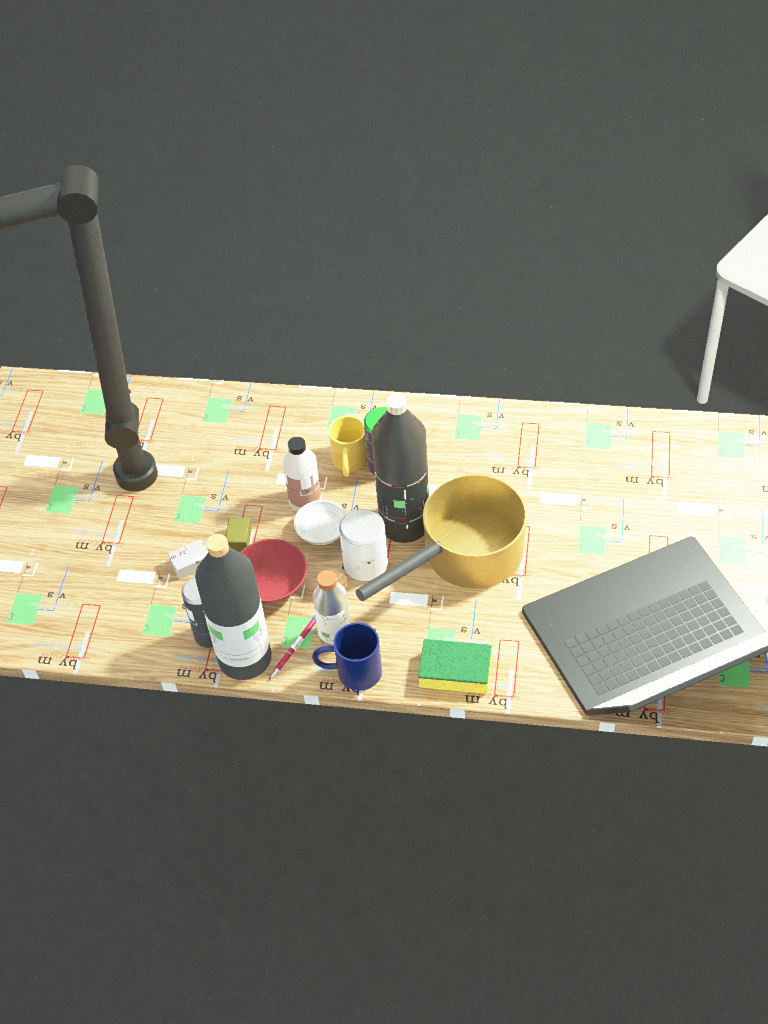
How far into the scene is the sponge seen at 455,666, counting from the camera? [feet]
7.4 ft
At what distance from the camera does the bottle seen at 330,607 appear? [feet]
7.4 ft
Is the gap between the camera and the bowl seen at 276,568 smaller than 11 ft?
Yes
